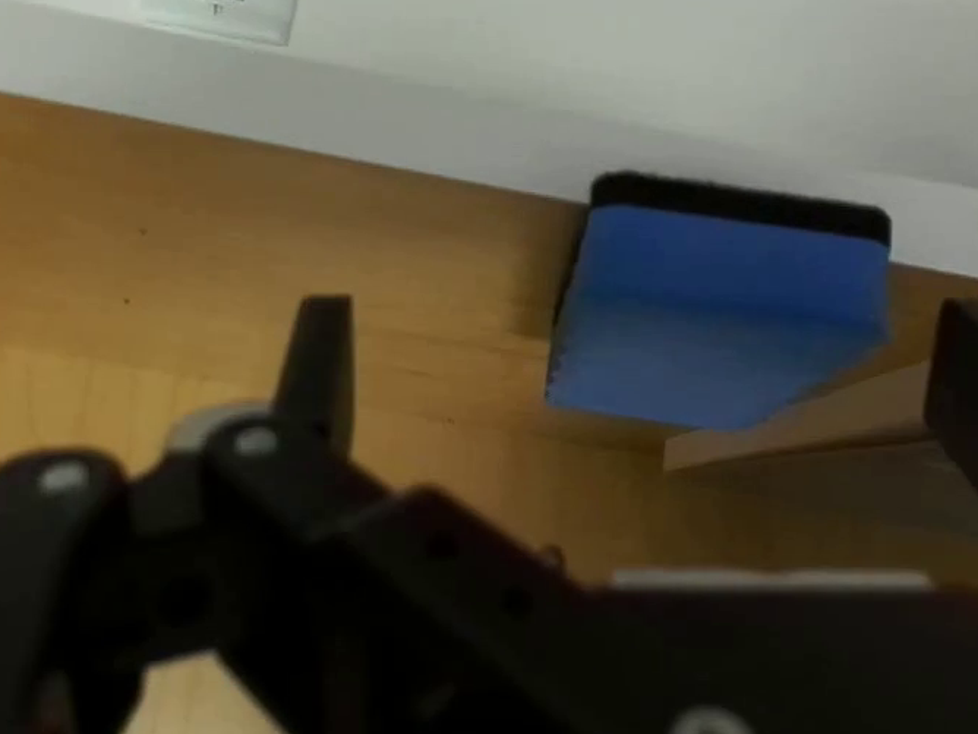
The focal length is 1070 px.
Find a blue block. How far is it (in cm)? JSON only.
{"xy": [725, 305], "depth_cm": 18.5}
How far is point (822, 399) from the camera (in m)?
0.32
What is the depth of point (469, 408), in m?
0.42
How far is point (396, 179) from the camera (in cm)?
21.0
